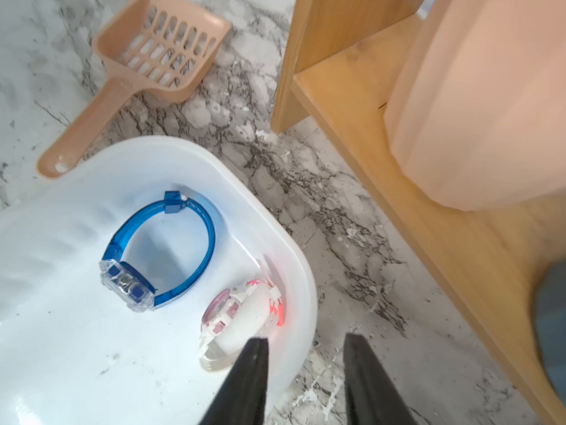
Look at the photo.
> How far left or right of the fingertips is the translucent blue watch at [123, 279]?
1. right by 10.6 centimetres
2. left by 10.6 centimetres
2
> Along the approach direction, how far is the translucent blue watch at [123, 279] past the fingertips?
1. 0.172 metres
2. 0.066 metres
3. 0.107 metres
2
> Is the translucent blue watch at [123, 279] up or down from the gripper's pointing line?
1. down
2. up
1
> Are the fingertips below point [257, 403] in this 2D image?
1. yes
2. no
2
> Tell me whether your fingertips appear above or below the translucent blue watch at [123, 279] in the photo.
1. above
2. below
2
